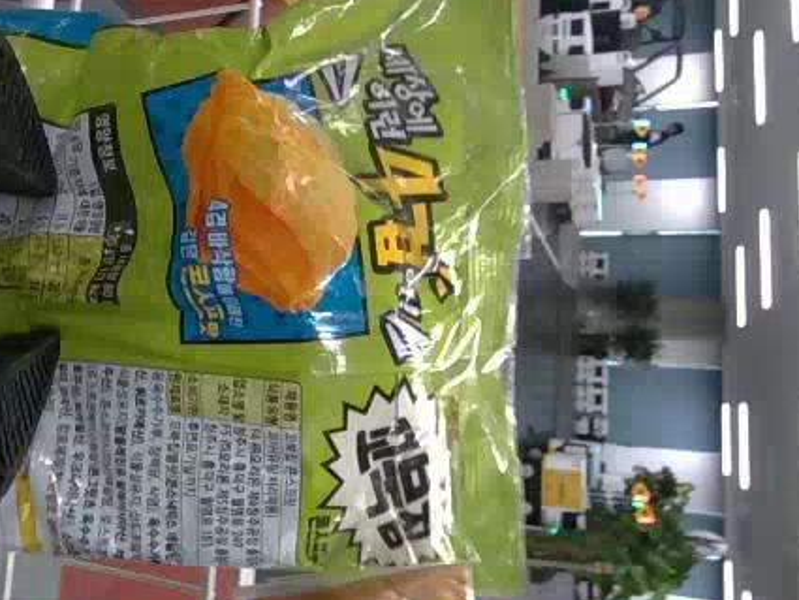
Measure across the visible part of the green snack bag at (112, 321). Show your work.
True span ≈ 12.4 cm
Edge pixels: (112, 29), (112, 555)
Apparent span = 555 − 29 = 526 px
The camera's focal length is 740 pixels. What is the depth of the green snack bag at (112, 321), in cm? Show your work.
Depth = focal length × true span / apparent span = 740 × 12.4 / 526 = 17.4 cm
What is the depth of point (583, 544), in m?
5.953
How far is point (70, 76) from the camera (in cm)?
17.7
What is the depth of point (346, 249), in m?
0.167
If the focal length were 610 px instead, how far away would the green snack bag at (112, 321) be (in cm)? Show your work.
Depth = focal length × true span / apparent span = 610 × 12.4 / 526 = 14.4 cm
